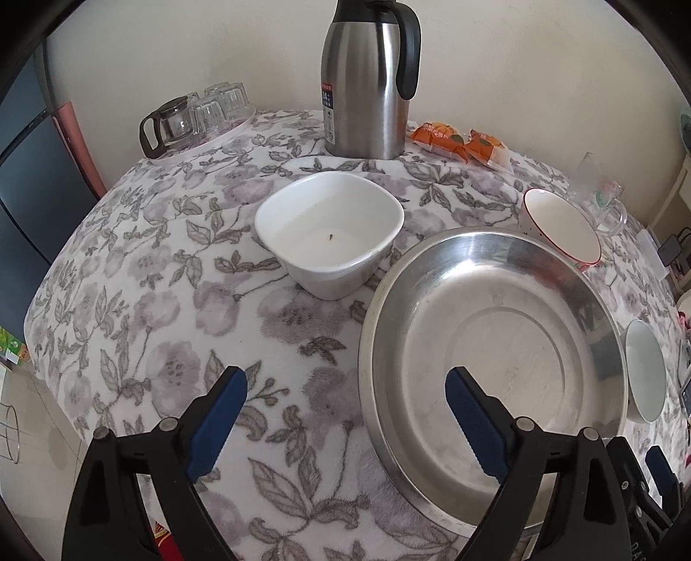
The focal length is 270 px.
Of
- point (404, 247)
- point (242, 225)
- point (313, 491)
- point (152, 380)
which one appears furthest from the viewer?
point (242, 225)

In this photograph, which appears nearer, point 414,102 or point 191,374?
point 191,374

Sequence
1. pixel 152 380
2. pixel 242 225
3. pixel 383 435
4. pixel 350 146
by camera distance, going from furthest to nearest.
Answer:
1. pixel 350 146
2. pixel 242 225
3. pixel 152 380
4. pixel 383 435

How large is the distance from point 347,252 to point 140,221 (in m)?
0.328

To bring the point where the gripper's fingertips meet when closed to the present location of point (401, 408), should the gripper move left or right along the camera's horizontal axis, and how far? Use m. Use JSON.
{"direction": "right", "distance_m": 0.037}

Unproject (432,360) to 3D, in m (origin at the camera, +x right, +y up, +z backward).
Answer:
(0.062, -0.045, -0.174)

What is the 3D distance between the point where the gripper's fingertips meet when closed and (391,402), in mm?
48

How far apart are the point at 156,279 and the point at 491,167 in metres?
0.496

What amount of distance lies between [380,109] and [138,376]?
41.6cm

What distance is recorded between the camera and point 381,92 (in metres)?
0.261

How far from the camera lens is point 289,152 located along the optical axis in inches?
14.56

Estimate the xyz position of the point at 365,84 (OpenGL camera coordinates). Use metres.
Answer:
(0.026, 0.265, -0.252)

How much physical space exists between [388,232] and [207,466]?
0.193 meters

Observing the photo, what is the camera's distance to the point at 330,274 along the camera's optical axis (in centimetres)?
17.7

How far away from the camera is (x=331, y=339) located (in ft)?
0.697

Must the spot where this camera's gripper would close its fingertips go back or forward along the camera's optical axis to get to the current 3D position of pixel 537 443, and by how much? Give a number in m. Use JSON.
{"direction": "back", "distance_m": 0.077}

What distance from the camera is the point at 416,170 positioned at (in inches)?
12.65

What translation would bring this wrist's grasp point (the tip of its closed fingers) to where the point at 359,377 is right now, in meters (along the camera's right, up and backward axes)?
(0.009, -0.009, -0.008)

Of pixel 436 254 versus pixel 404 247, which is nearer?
pixel 436 254

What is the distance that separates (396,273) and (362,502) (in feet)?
0.539

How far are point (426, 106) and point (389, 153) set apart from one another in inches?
9.02

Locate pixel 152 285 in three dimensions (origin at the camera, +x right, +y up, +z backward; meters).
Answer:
(-0.219, 0.014, -0.246)

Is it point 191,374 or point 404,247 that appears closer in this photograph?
point 191,374

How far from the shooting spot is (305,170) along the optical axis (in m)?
0.334

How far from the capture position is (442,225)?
0.910ft

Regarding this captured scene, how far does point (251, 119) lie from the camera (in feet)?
1.478

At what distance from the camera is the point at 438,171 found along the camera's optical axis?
0.320 m
